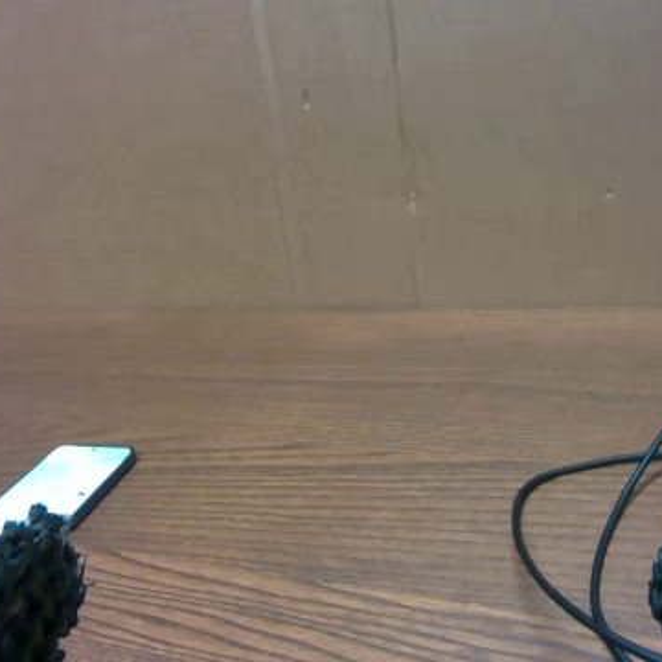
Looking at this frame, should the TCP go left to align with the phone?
yes
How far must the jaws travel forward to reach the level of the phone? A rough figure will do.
276 millimeters
